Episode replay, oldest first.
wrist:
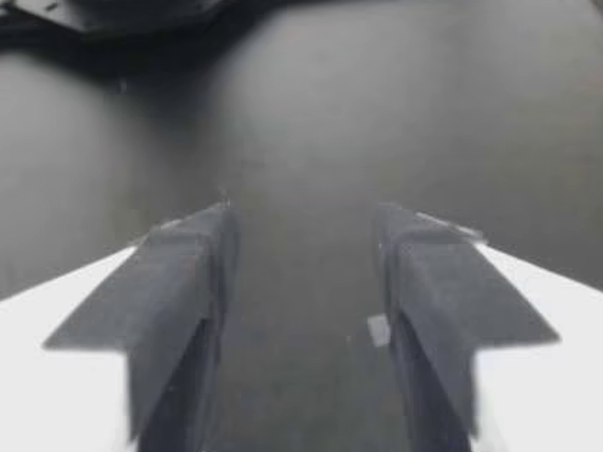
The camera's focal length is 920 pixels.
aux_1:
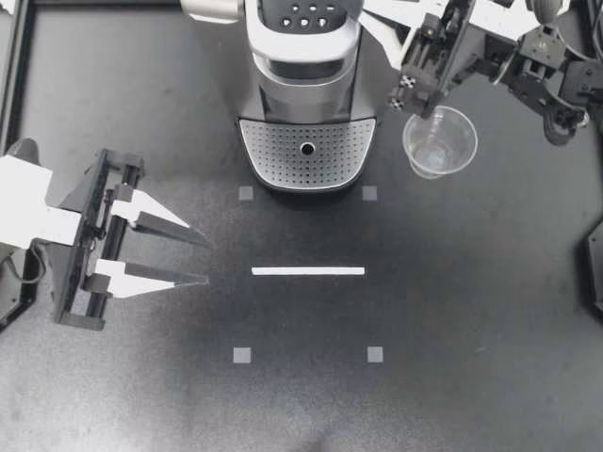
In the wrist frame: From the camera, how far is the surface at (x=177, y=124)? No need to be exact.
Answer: about 58cm
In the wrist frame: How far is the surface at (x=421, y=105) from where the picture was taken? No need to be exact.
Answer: about 58cm
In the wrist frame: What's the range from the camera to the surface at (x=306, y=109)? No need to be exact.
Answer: about 58cm
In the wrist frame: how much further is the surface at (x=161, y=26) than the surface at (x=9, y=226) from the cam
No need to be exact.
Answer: about 10cm
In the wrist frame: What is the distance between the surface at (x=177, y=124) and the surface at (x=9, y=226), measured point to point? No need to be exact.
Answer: about 12cm
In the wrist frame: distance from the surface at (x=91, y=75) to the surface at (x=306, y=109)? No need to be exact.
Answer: about 15cm
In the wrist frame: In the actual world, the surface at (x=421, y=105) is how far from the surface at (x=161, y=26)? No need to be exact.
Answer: about 19cm
